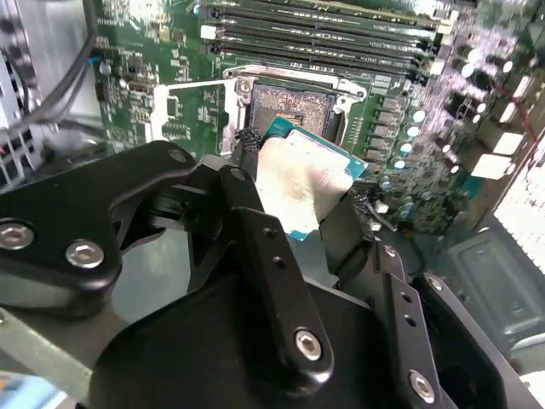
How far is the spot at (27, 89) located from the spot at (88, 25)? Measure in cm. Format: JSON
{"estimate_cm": 9.1}
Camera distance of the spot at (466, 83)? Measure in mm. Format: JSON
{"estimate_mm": 236}
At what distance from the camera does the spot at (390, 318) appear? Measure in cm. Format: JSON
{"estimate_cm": 8.1}
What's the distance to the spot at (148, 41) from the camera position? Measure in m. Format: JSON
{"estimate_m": 0.226}
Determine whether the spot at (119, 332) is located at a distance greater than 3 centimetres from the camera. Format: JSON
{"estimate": true}
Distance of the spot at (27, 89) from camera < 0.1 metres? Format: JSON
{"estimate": false}
